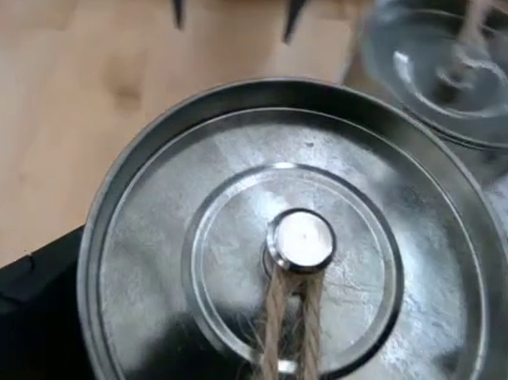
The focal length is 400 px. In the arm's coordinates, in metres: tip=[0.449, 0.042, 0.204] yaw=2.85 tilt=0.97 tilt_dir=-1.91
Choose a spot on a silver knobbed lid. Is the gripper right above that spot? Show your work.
Silver knobbed lid: at (300, 239)
Where the gripper would land: (281, 224)
Error right in the image ≈ -0.002 m
Error up in the image ≈ -0.017 m
Image right, in the arm's axes = (cos(yaw), sin(yaw)) = (cos(2.85), sin(2.85)) = (-0.958, 0.287)
Image up, in the arm's axes = (-sin(yaw), cos(yaw)) = (-0.287, -0.958)
Move = error right * image right + error up * image up = -0.002 * (-0.958, 0.287) + (-0.017) * (-0.287, -0.958) = (0.007, 0.016) m
Goal = tip + move = (0.449, 0.042) + (0.007, 0.016) = (0.456, 0.058) m
Length of the move = sqrt(0.007^2 + 0.016^2) = 0.017 m
Lined up (within 0.02 m)? 0.017 < 0.02, so yes
